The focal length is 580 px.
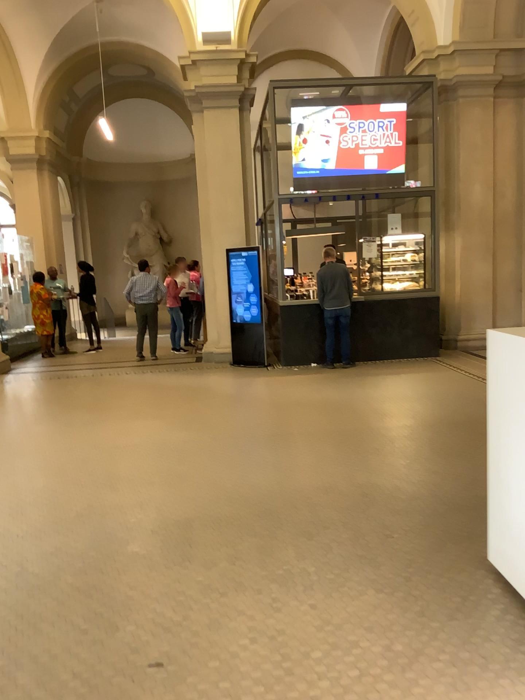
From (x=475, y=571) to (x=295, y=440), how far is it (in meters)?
2.28

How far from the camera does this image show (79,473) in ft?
14.3

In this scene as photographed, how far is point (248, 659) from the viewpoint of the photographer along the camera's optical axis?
222 centimetres

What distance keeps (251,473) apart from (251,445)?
632mm

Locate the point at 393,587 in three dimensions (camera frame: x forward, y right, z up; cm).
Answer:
(266, 59, -110)

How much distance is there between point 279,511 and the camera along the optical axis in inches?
139

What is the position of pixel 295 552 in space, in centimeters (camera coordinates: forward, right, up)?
(303, 17, -107)

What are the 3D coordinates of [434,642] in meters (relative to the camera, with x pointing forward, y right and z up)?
(2.27, 0.67, -1.15)

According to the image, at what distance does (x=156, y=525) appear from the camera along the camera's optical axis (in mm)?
3428

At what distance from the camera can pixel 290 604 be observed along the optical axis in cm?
257

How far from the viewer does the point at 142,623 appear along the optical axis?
2.48 metres

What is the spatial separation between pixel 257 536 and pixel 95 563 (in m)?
0.86

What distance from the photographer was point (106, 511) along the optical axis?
366 cm

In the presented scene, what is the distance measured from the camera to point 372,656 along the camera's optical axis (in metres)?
2.21

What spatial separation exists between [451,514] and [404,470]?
73 centimetres

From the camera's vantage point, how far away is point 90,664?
224cm
